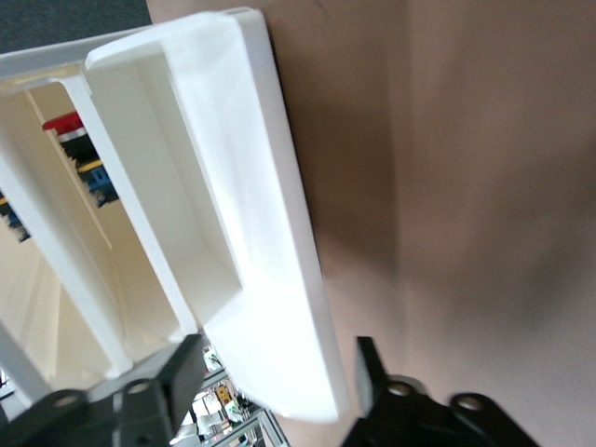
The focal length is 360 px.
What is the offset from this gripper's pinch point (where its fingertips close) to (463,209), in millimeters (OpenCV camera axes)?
(101, -72, 36)

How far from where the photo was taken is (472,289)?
217 millimetres

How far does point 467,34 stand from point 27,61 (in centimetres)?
26.1

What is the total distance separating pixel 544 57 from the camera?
0.14 m

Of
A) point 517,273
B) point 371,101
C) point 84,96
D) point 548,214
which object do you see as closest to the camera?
point 548,214

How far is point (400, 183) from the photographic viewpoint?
0.777 ft

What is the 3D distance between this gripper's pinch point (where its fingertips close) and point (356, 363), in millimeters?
36

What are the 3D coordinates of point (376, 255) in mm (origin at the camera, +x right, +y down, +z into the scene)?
(62, 23, 297)

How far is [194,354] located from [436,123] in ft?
0.54

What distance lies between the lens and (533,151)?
0.15m

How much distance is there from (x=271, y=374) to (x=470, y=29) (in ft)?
1.14

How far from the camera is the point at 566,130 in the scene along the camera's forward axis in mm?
140

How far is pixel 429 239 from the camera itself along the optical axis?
0.765ft

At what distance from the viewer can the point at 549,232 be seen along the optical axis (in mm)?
162

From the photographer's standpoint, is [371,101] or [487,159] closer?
[487,159]

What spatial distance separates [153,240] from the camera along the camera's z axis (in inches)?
11.86

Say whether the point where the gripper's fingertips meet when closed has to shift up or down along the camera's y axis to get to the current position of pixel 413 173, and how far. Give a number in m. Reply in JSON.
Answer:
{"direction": "up", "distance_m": 0.096}

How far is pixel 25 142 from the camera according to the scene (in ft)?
0.83

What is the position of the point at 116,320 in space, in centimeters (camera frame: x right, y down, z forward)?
(-17.4, 8.8, 34.0)

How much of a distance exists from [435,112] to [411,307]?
0.15 metres

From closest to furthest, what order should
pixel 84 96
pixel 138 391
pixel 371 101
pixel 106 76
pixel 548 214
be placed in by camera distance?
pixel 138 391, pixel 548 214, pixel 371 101, pixel 84 96, pixel 106 76

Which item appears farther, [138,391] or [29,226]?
[29,226]

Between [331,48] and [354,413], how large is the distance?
45.4cm

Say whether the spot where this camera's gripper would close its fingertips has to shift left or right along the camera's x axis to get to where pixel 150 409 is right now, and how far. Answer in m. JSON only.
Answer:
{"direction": "left", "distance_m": 0.032}

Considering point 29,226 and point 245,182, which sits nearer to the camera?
point 29,226

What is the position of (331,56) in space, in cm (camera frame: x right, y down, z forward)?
(2.1, -11.9, 24.9)
